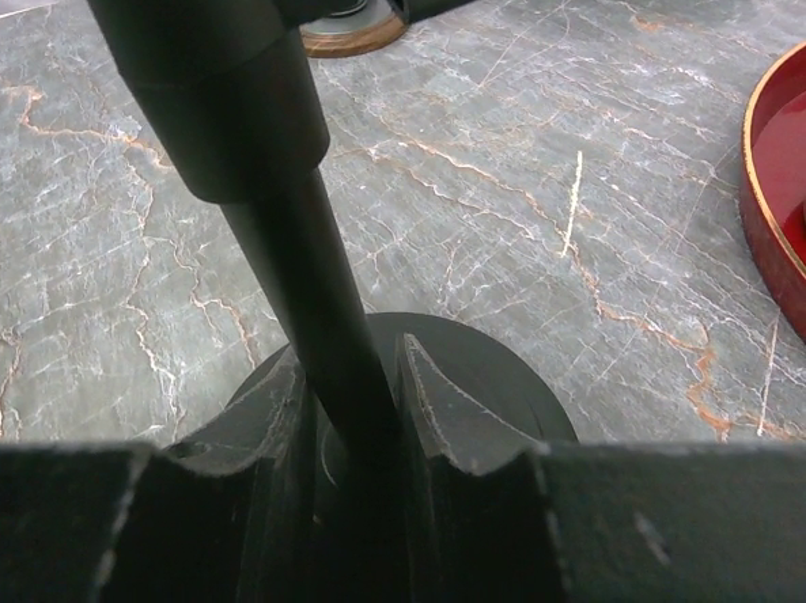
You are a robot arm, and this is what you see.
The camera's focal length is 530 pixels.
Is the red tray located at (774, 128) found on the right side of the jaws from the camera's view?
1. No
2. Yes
2
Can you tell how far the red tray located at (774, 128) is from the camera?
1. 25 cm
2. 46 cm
1
